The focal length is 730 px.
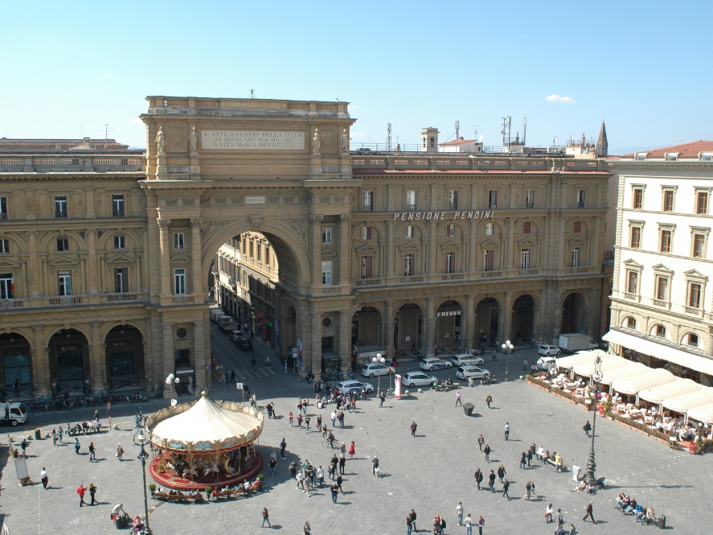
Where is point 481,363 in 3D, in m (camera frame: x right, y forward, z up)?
(10.73, 62.99, -8.24)

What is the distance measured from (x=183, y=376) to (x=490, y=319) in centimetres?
3041

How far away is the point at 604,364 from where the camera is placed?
56.1 metres

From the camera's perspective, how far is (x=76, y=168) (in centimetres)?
5197

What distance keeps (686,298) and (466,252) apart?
18424mm

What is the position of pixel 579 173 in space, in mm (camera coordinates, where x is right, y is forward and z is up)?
(20494, 67203, 8628)

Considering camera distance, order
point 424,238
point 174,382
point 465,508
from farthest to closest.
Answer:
point 424,238 → point 174,382 → point 465,508

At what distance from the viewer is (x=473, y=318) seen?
6620 cm

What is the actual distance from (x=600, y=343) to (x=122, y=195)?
45890 mm

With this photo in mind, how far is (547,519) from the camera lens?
3631cm

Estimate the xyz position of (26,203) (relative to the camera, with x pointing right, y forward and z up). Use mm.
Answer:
(-23020, 50680, 4492)

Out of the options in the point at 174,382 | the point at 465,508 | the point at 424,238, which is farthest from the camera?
the point at 424,238

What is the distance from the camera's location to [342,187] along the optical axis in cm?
5665

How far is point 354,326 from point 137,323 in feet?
63.6

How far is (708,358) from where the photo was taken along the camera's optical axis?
5251 cm

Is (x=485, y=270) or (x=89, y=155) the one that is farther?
(x=485, y=270)

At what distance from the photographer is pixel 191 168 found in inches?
2051

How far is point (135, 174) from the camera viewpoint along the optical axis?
173 ft

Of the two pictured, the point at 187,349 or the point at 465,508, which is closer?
the point at 465,508

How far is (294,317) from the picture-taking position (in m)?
63.6

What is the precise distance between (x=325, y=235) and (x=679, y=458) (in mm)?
29607

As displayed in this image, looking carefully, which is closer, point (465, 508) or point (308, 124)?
point (465, 508)

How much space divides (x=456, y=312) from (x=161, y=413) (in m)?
32.5
